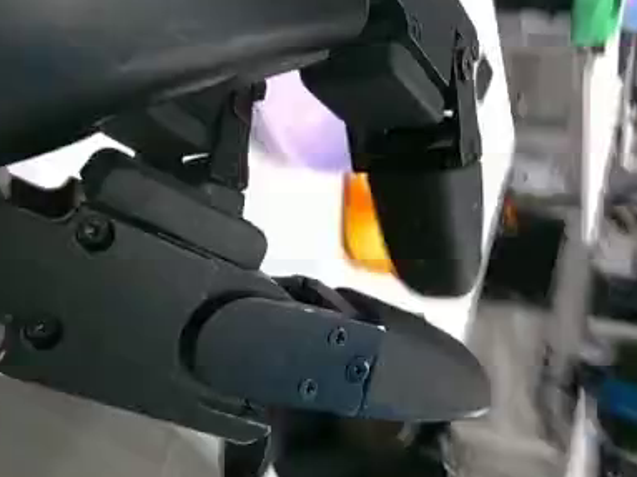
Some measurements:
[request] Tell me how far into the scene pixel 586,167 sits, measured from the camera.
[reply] 4.1ft
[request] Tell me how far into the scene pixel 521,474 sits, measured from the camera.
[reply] 10.0ft
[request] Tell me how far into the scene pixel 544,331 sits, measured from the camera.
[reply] 13.9ft
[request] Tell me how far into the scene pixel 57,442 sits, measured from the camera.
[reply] 3.9ft
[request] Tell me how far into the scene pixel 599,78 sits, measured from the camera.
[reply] 3.8ft
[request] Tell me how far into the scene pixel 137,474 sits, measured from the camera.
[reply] 4.6ft
